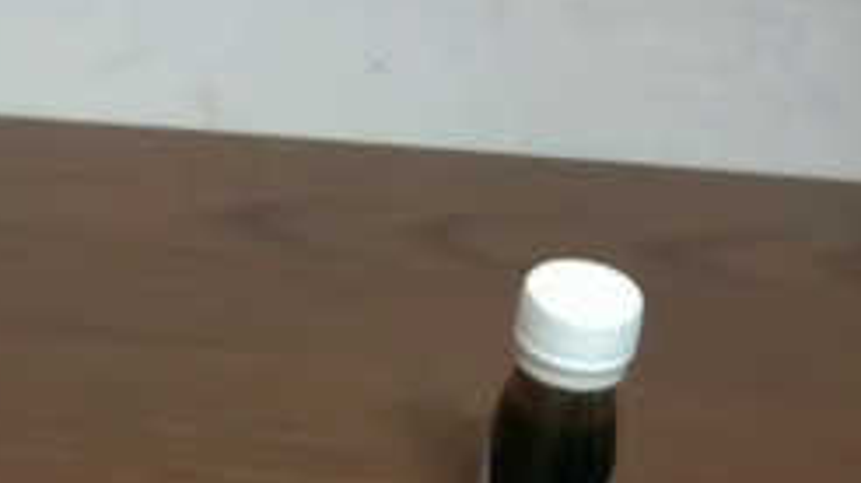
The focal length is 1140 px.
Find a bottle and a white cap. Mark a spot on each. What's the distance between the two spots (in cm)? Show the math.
Bottle: at (551, 446), depth ≈ 28.1 cm
White cap: at (582, 295), depth ≈ 27.2 cm
Offset across the image ≈ 3.7 cm
Depth offset = 28.1 − 27.2 = 0.9 cm
Distance = √(offset across the image² + depth offset²) = √(3.7² + 0.9²) = 3.8 cm
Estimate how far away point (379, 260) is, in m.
0.508
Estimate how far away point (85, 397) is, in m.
0.403
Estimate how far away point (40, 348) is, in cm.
42.6
